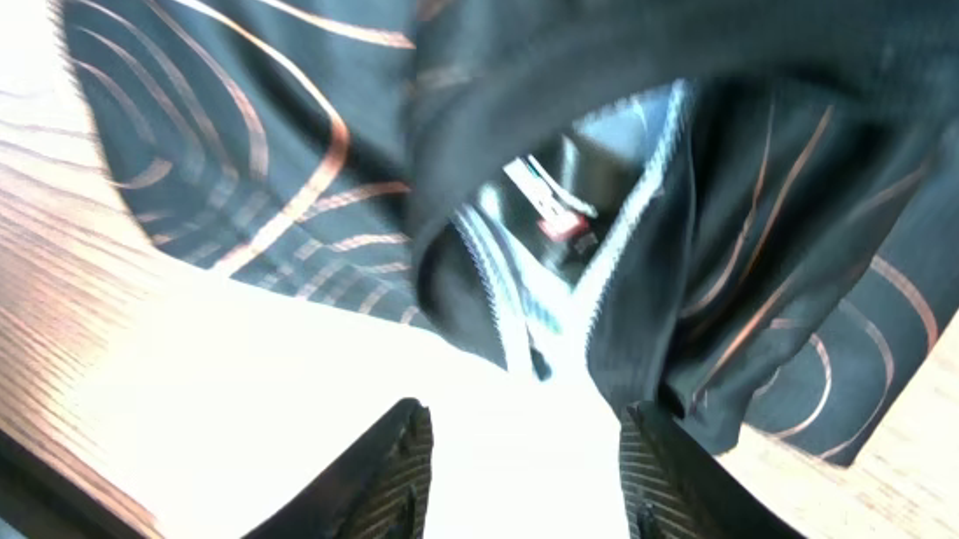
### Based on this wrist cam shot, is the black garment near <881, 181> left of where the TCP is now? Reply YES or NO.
NO.

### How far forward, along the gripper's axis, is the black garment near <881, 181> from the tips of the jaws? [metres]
0.061m.

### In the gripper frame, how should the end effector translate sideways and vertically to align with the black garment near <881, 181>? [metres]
Right: 0.089m, up: 0.022m.

